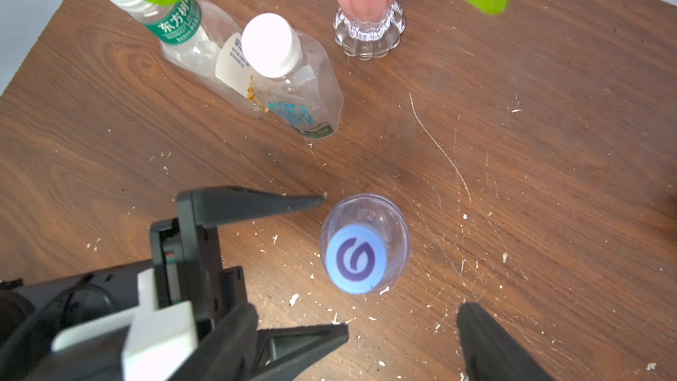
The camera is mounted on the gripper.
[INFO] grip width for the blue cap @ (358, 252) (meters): 0.03
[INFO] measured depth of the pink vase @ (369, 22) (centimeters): 33
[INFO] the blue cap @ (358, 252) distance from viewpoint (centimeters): 15
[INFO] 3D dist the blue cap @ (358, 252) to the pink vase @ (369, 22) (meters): 0.26
